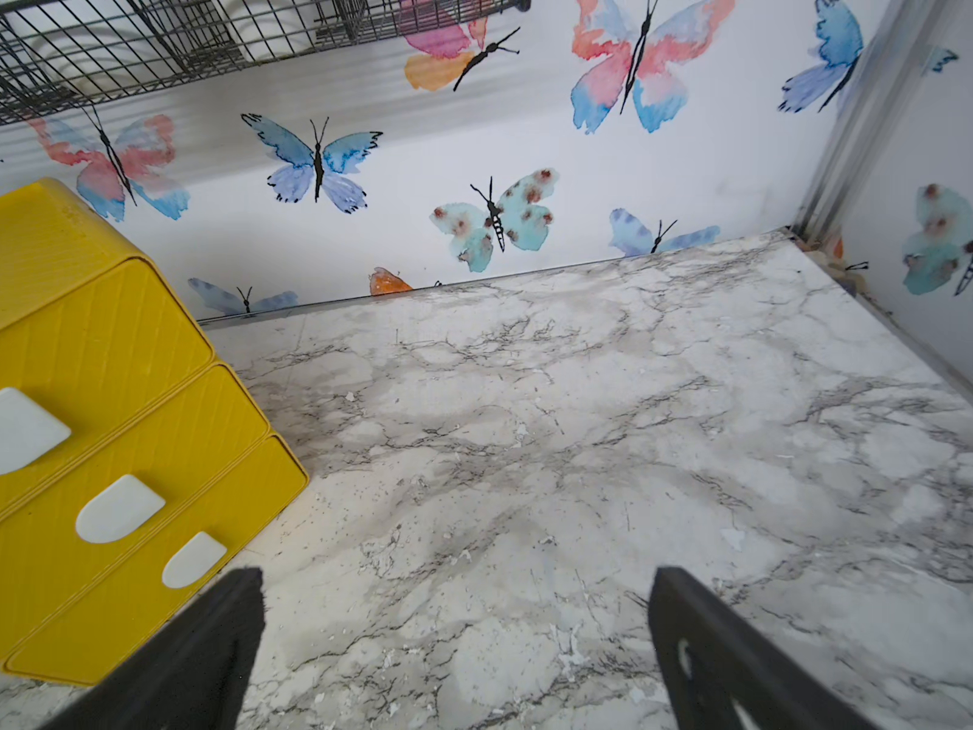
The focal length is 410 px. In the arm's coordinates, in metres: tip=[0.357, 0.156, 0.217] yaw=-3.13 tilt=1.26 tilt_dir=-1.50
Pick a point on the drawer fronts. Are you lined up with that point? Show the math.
Drawer fronts: pixel (36, 430)
Going straight down, the gripper lands at: (504, 724)
Error right in the image ≈ -0.197 m
Error up in the image ≈ 0.079 m
Image right, in the arm's axes = (cos(yaw), sin(yaw)) = (cos(-3.13), sin(-3.13)) = (-1.000, -0.012)
Image up, in the arm's axes = (-sin(yaw), cos(yaw)) = (0.012, -1.000)
Move = error right × image right + error up × image up = -0.197 × (-1.000, -0.012) + 0.079 × (0.012, -1.000) = (0.198, -0.077) m
Goal = tip + move = (0.357, 0.156) + (0.198, -0.077) = (0.555, 0.079) m
Length of the move = √(0.198² + (-0.077)²) = 0.212 m
Lined up (within 0.02 m)? 0.212 ≥ 0.02, so no
